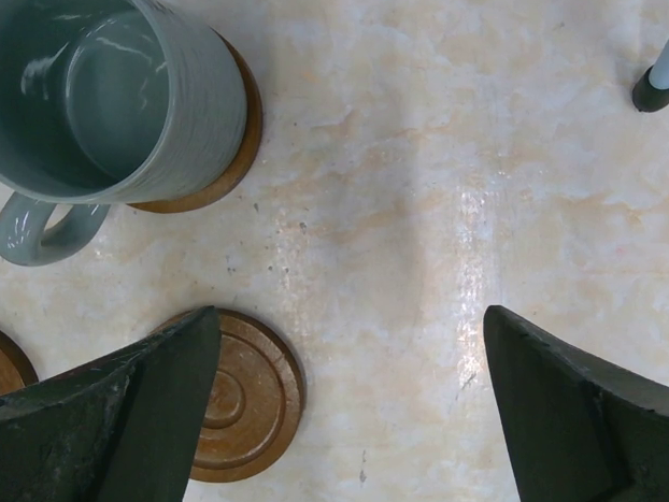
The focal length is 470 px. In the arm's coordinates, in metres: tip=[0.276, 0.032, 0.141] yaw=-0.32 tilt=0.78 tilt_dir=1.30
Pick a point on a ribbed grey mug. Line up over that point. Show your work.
Ribbed grey mug: pixel (93, 84)
Where the gripper would land: (364, 264)
Offset right in the picture ≈ -0.146 m
Offset up in the picture ≈ 0.098 m
Picture right, in the arm's axes = (cos(yaw), sin(yaw)) = (cos(-0.32), sin(-0.32)) = (0.949, -0.315)
Picture up, in the arm's axes = (-sin(yaw), cos(yaw)) = (0.315, 0.949)
Move = offset right × picture right + offset up × picture up = -0.146 × (0.949, -0.315) + 0.098 × (0.315, 0.949) = (-0.108, 0.139) m
Target = tip + move = (0.276, 0.032) + (-0.108, 0.139) = (0.168, 0.171) m
Distance to move = √((-0.108)² + 0.139²) = 0.176 m
Lined up to begin with (within 0.02 m)? 0.176 ≥ 0.02, so no
